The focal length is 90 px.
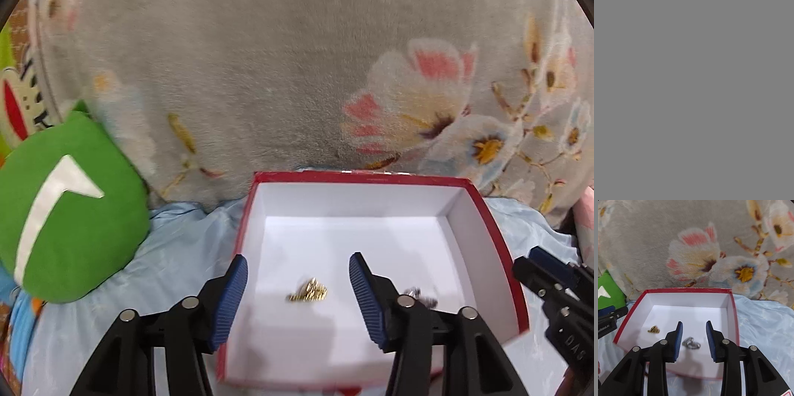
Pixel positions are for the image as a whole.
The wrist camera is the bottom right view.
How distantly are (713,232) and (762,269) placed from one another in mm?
194

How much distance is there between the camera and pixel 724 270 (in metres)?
0.283

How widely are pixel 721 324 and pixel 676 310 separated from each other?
180 mm

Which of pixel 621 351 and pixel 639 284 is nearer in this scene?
pixel 621 351

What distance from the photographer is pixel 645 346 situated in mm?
253

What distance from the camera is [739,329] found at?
26.4 centimetres

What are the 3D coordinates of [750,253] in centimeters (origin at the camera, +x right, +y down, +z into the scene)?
(15.7, -13.1, 21.3)

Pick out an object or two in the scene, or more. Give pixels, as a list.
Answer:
- blue sheet [776, 328]
- silver bracelet [691, 343]
- gold bracelet [653, 329]

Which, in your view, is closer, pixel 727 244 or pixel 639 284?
pixel 727 244

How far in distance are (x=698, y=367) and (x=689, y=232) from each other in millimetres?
362

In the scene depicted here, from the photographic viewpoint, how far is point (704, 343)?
25.1cm

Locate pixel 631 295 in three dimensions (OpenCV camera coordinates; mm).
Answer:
(-356, -17, 429)

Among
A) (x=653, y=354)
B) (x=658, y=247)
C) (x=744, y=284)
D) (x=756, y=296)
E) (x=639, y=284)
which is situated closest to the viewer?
(x=653, y=354)

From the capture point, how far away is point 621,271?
0.318 meters

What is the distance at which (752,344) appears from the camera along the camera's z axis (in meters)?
0.225

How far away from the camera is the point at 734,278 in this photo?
294 mm

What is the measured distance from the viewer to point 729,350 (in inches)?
2.47

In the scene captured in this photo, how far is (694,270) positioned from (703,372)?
1.003 feet
